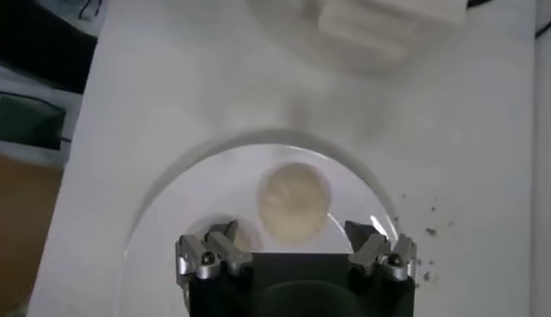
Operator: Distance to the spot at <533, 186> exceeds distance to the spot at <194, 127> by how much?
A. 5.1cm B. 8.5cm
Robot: A
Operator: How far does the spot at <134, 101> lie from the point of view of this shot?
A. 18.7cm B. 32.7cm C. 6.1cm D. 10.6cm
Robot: B
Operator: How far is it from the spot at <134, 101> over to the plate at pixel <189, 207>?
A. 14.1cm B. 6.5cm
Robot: A
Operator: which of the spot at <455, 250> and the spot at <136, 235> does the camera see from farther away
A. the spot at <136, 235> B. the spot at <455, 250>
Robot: B
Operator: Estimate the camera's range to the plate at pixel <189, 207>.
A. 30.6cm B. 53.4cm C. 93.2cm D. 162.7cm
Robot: A
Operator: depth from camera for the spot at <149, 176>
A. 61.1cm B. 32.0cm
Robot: B
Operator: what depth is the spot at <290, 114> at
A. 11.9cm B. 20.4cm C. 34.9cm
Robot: C
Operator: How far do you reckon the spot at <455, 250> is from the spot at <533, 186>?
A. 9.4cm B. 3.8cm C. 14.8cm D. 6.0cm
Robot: C
